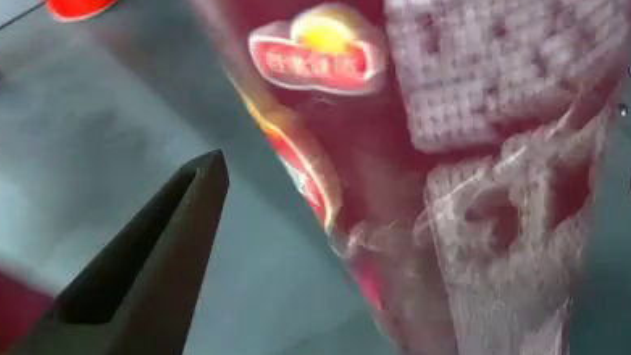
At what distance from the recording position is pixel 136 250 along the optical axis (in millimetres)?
92

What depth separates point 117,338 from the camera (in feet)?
0.249

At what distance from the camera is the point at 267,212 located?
28.7 centimetres

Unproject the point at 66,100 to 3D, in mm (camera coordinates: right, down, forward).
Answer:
(-171, -53, 395)

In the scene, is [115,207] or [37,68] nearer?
[115,207]

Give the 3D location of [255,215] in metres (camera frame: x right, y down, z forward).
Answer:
(-0.031, 0.020, 0.288)

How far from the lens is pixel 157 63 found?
39.7cm

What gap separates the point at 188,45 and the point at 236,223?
0.171m

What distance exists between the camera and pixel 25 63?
0.437 metres

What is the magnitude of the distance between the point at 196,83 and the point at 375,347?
226 mm

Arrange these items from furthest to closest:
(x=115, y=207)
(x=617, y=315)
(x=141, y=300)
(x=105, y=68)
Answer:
(x=105, y=68)
(x=115, y=207)
(x=617, y=315)
(x=141, y=300)

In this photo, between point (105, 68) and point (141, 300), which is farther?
point (105, 68)

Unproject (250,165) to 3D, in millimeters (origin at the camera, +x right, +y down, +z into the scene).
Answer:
(-36, -7, 311)

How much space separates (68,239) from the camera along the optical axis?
1.027 ft

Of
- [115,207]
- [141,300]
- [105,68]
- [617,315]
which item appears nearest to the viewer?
[141,300]

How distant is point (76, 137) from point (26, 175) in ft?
0.120

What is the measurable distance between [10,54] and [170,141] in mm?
197

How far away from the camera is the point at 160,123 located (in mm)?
356

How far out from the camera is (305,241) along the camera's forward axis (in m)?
0.269

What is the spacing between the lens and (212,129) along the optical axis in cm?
33.8

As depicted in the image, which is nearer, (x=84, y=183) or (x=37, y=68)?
(x=84, y=183)

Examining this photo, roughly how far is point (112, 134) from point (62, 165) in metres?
0.034
